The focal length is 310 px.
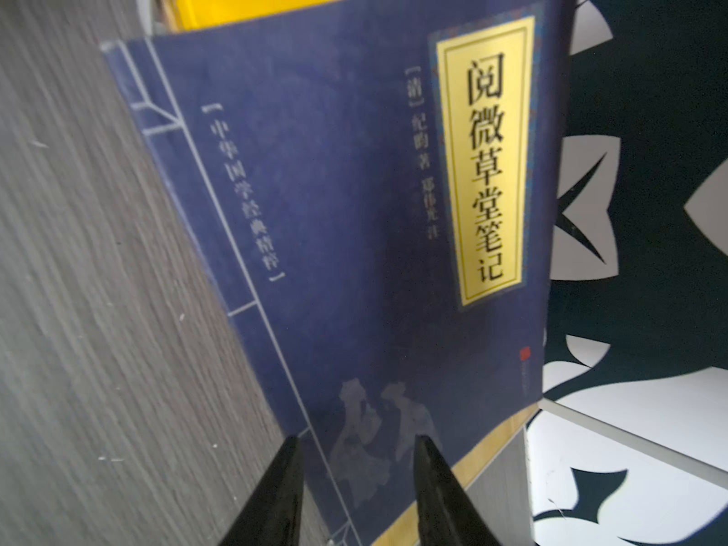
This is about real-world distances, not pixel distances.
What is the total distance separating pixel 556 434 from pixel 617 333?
0.15m

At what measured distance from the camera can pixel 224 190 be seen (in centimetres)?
8.5

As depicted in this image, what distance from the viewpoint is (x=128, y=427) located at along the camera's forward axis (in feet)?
0.45

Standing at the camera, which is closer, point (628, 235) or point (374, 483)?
point (374, 483)

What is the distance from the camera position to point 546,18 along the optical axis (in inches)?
3.92

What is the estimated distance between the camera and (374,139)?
98 mm

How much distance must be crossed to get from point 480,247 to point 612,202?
0.21m

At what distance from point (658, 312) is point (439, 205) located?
26.0 cm

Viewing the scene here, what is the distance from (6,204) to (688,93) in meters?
0.36

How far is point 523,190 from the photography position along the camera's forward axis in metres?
0.12

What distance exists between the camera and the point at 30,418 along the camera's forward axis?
0.12 m

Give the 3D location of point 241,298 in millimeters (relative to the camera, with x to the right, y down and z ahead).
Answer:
(-37, 7, 92)

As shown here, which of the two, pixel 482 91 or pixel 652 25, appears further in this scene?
pixel 652 25

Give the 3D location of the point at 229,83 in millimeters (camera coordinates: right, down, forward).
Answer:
(-35, -46, 80)

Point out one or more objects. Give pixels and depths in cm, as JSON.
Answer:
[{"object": "navy book", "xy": [348, 213], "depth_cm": 10.1}]

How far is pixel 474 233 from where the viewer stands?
0.404ft

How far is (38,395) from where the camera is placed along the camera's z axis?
11.8 centimetres

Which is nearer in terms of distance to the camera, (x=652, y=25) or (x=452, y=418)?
(x=452, y=418)
